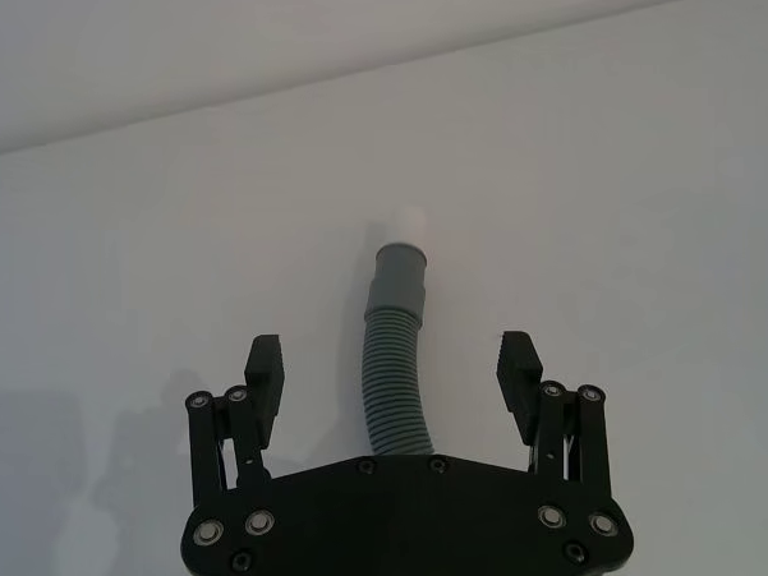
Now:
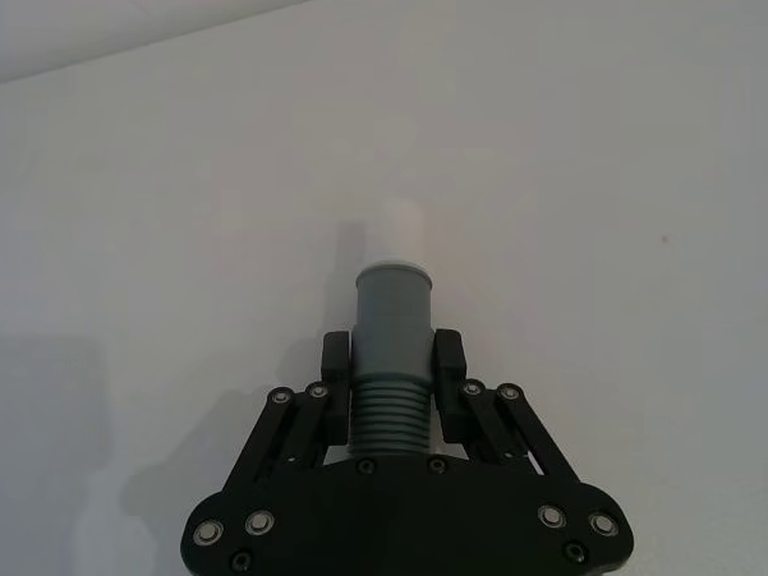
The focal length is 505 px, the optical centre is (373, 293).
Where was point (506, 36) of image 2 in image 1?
[521, 104]
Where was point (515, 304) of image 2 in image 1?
[515, 288]
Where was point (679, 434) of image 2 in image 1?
[623, 375]
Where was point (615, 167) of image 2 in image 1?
[595, 200]
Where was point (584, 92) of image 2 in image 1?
[577, 147]
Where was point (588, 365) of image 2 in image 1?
[564, 329]
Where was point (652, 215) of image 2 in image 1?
[619, 234]
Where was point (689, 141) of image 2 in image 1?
[652, 184]
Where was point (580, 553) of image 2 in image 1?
on the gripper
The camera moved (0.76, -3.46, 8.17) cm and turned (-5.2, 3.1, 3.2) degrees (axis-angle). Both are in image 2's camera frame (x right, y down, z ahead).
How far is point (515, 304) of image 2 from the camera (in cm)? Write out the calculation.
Same point in image 1: (515, 288)
Lens distortion: small
Without the rotation = (515, 288) rotated by (5.2, -3.1, -3.2) degrees = (485, 235)
Shift in y = 235 - 304 = -69 px
Pixels from centre = 235 - 293 = -58 px
Depth = (focal length * move down - pixels from centre * move ahead) / shift = (505 * (-3.46) - (-58) * 8.17) / (-69) = (-1747.3 - (-473.86)) / (-69) = -1273.44 / (-69) = 18.5 cm
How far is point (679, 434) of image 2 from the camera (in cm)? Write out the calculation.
Same point in image 1: (623, 375)
Lens distortion: small
Without the rotation = (623, 375) rotated by (5.2, -3.1, -3.2) degrees = (590, 314)
Shift in y = 314 - 434 = -120 px
Pixels from centre = 314 - 293 = 21 px
Depth = (focal length * move down - pixels from centre * move ahead) / shift = (505 * (-3.46) - 21 * 8.17) / (-120) = (-1747.3 - 171.57) / (-120) = -1918.87 / (-120) = 16.0 cm
